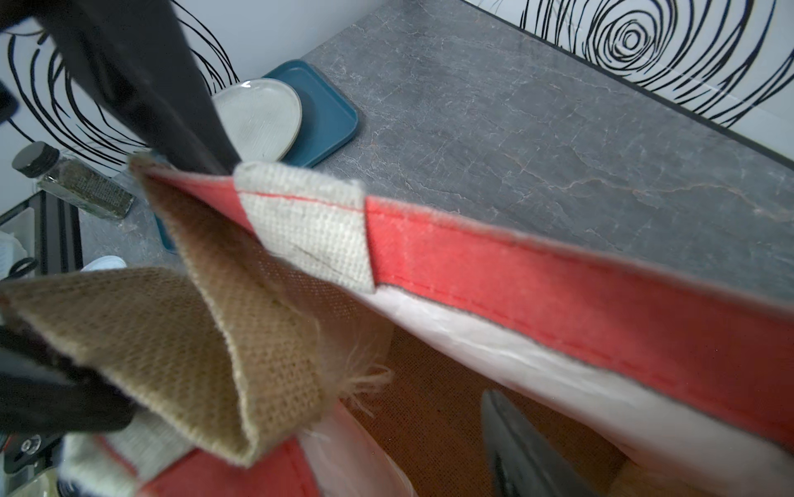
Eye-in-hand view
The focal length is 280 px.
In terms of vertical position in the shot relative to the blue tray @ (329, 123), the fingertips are further down.
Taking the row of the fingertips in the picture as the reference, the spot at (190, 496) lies below it.
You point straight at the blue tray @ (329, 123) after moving 9.2 centimeters left and 5.8 centimeters up.
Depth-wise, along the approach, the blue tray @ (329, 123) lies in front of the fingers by 37.7 centimeters.
